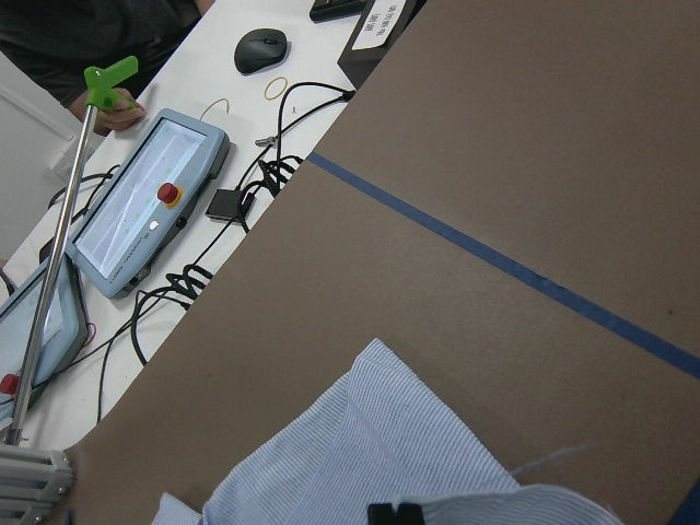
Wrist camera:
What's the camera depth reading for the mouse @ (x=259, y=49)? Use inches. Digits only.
32.4
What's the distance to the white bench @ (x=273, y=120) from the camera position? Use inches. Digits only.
29.7
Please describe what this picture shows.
The picture shows a brown work surface crossed by a blue strip with striped fabric lying on it, beside a white table that holds two handheld control panels, black cables and a computer mouse, with a person partly visible at the upper left.
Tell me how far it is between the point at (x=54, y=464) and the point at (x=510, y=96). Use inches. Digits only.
20.1
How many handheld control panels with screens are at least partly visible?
Two such control panels are visible.
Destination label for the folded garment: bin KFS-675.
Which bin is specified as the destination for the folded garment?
The specified destination is bin KFS-675.
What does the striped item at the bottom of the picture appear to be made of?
Woven fabric
